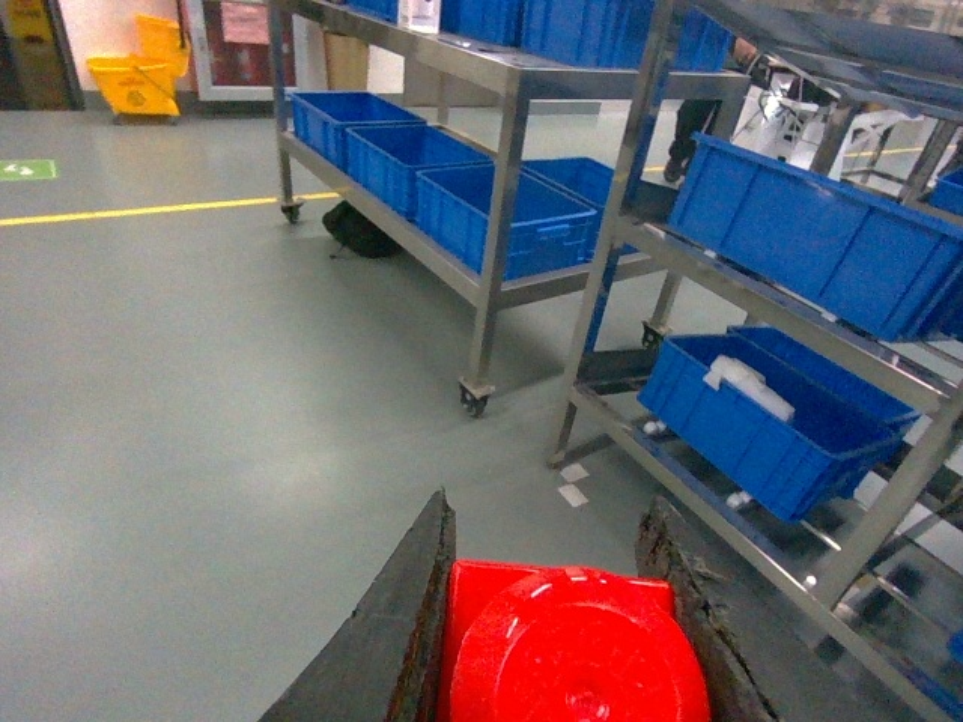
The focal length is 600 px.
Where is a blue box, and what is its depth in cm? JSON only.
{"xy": [877, 262], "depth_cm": 87.4}
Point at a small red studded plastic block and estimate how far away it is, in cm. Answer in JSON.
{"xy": [566, 643], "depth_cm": 6.9}
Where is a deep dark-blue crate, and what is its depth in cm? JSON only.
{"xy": [552, 224], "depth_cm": 152.1}
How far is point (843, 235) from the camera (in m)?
0.904
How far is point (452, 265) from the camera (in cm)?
159.9
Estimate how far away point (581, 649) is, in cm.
6.9
